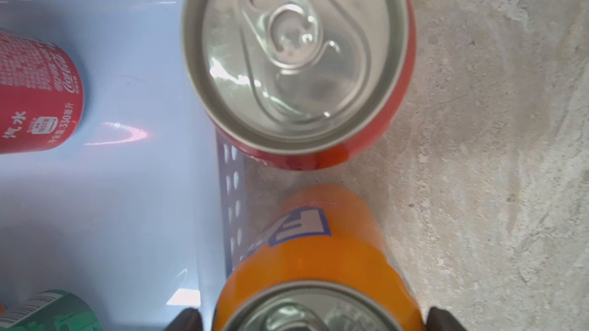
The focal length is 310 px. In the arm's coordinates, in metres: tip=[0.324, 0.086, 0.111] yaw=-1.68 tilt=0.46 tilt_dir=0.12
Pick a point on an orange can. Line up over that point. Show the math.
Orange can: at (315, 259)
Where the gripper would land: (314, 322)
Error right in the picture ≈ 0.001 m
Error up in the picture ≈ 0.023 m
Picture right, in the arm's axes = (cos(yaw), sin(yaw)) = (cos(-1.68), sin(-1.68)) = (-0.109, -0.994)
Picture up, in the arm's axes = (-sin(yaw), cos(yaw)) = (0.994, -0.109)
Move = error right · picture right + error up · picture up = 0.001 · (-0.109, -0.994) + 0.023 · (0.994, -0.109) = (0.023, -0.004) m
New position = tip + move = (0.324, 0.086) + (0.023, -0.004) = (0.347, 0.082) m
Length of the move = √(0.023² + (-0.004)²) = 0.023 m
Lined up to begin with (within 0.02 m)? 0.023 ≥ 0.02, so no
